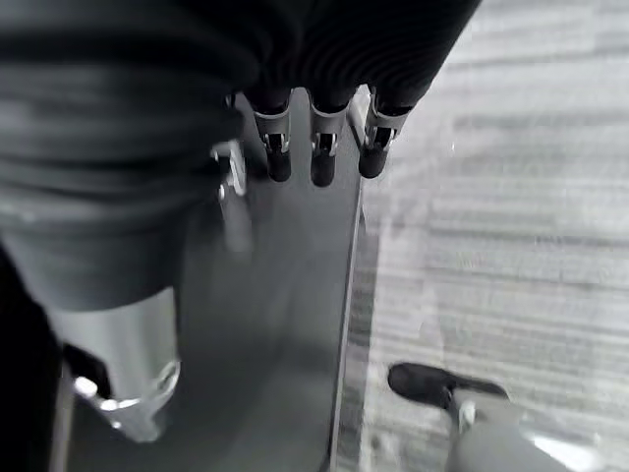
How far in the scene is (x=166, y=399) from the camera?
8.5cm

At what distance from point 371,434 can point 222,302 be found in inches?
21.11

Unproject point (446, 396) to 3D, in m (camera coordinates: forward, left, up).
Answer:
(0.499, -0.234, -0.233)

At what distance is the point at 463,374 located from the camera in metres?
0.534

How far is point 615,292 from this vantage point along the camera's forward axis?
47.8 cm

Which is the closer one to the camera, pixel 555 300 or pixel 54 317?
pixel 54 317

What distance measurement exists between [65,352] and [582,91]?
2.519 feet

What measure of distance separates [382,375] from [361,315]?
0.374ft

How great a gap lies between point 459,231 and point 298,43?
22.56 inches

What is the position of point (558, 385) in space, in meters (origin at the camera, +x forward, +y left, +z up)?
(0.487, -0.405, -0.211)

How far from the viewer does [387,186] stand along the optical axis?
620 millimetres

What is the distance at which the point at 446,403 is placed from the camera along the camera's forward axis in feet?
1.639

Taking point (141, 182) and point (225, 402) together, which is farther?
point (225, 402)

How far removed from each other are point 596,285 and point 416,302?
0.881 feet

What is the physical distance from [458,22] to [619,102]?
69.1 centimetres

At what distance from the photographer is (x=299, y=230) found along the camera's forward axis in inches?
9.25

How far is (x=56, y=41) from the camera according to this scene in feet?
0.128

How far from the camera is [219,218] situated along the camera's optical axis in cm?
16.0

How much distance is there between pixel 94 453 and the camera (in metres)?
0.103

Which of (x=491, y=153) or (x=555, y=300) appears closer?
(x=555, y=300)

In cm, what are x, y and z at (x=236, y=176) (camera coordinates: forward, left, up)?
(16.0, 3.3, 3.9)

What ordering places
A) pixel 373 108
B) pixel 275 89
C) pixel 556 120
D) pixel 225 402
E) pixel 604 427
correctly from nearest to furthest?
pixel 275 89 < pixel 373 108 < pixel 225 402 < pixel 604 427 < pixel 556 120

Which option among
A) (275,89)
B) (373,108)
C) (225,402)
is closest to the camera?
(275,89)
